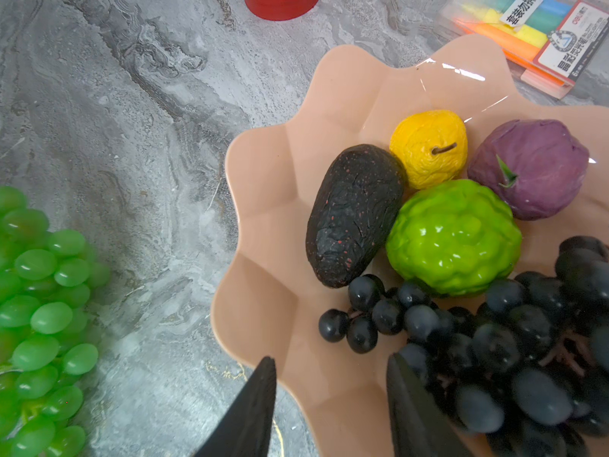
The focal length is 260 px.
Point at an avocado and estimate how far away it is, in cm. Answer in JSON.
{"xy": [354, 215], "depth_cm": 15.0}
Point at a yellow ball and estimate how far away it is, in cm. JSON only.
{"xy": [427, 149], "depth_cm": 15.7}
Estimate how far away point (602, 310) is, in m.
0.101
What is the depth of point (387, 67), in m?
0.188
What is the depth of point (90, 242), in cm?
22.1
